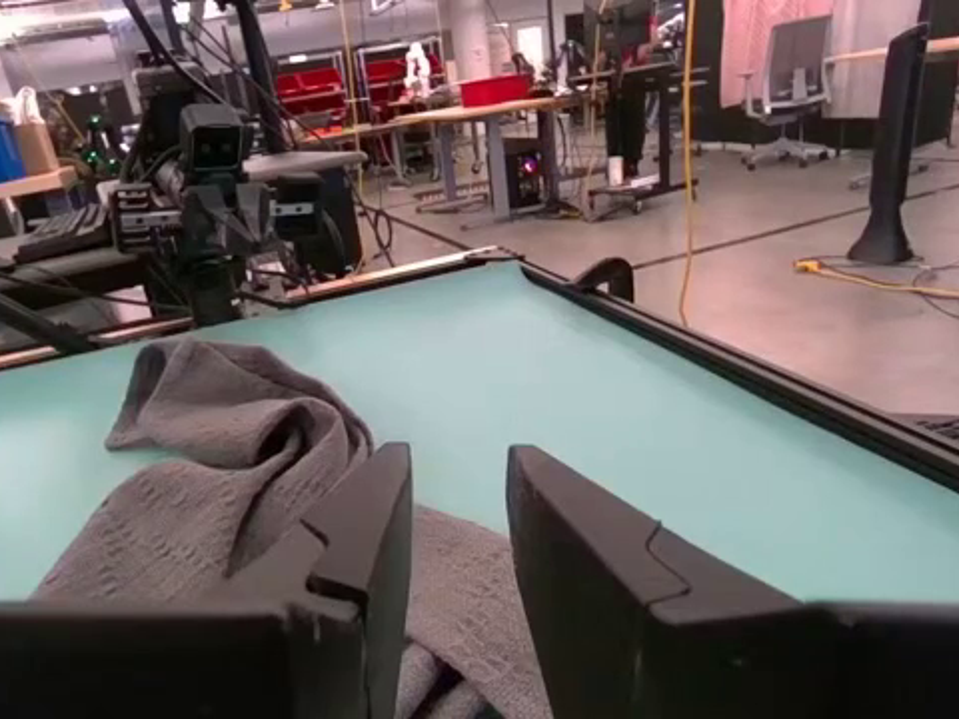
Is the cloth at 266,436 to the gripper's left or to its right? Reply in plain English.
Left for the cloth at 266,436.

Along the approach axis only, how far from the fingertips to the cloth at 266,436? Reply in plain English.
Still 31.8 cm.

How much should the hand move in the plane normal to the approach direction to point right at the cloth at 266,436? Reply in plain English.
Move 9.8 cm to the left and 15.7 cm down.

